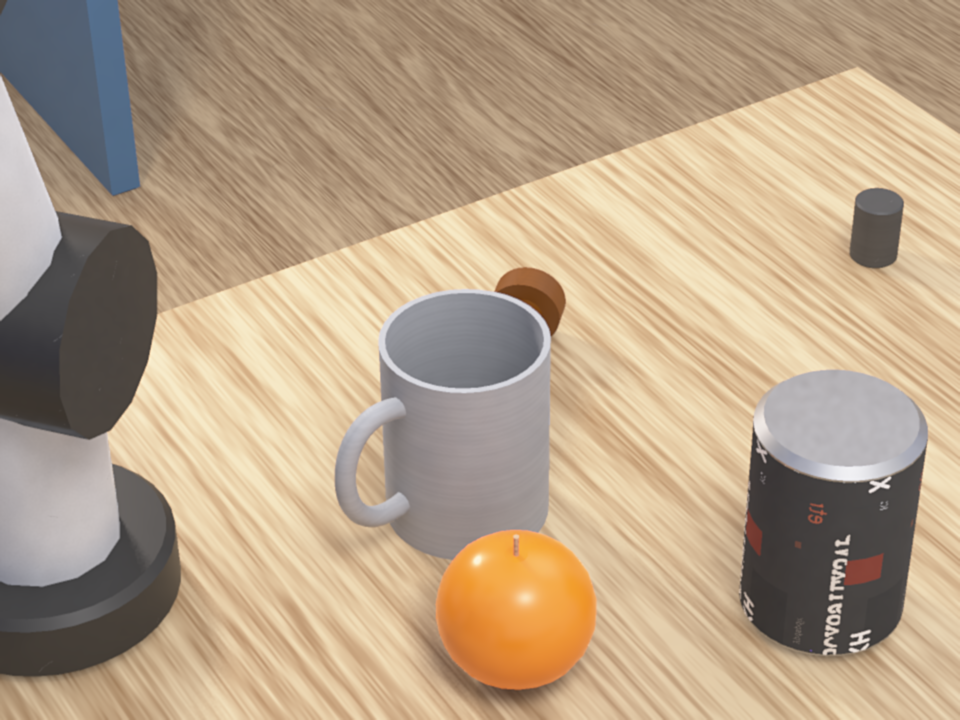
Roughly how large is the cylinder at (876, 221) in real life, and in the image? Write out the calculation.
Actual size ≈ 4.3 cm
Opposite edges: (872, 267), (880, 188)
Size in pixels = √((880 − 872)² + (267 − 188)²) = 79 px
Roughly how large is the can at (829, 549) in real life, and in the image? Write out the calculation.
Actual size ≈ 12.6 cm
Opposite edges: (821, 655), (845, 370)
Size in pixels = √((845 − 821)² + (655 − 370)²) = 286 px
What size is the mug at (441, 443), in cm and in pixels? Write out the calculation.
Actual size ≈ 12.4 cm
Opposite edges: (440, 557), (444, 291)
Size in pixels = √((444 − 440)² + (557 − 291)²) = 266 px
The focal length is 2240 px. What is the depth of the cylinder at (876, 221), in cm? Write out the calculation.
Depth = focal length × actual size / size in pixels = 2240 × 4.3 / 79 = 121.9 cm
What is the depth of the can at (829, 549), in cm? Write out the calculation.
Depth = focal length × actual size / size in pixels = 2240 × 12.6 / 286 = 98.7 cm
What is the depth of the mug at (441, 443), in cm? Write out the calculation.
Depth = focal length × actual size / size in pixels = 2240 × 12.4 / 266 = 104.4 cm
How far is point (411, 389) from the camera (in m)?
0.99
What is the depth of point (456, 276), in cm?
122.8
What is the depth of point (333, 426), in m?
1.13
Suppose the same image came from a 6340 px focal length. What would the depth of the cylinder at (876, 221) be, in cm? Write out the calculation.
Depth = focal length × actual size / size in pixels = 6340 × 4.3 / 79 = 345.1 cm
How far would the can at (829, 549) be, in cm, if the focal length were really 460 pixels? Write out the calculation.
Depth = focal length × actual size / size in pixels = 460 × 12.6 / 286 = 20.3 cm
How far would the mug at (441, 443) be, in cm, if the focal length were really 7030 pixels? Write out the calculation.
Depth = focal length × actual size / size in pixels = 7030 × 12.4 / 266 = 327.7 cm
